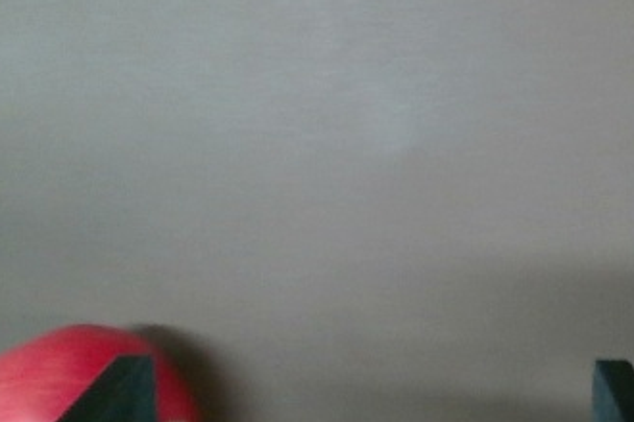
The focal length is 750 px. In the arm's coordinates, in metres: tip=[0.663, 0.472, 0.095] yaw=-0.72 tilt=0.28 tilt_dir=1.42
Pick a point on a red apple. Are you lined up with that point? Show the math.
Red apple: pixel (8, 399)
Where the gripper would land: (439, 307)
Offset right in the image ≈ -0.124 m
Offset up in the image ≈ -0.020 m
Image right, in the arm's axes = (cos(yaw), sin(yaw)) = (cos(-0.72), sin(-0.72)) = (0.752, -0.659)
Image up, in the arm's axes = (-sin(yaw), cos(yaw)) = (0.659, 0.752)
Move = offset right × image right + offset up × image up = -0.124 × (0.752, -0.659) + (-0.020) × (0.659, 0.752) = (-0.106, 0.067) m
Goal = tip + move = (0.663, 0.472) + (-0.106, 0.067) = (0.557, 0.539) m
Distance to move = √((-0.106)² + 0.067²) = 0.125 m
Lined up (within 0.02 m)? 0.125 ≥ 0.02, so no
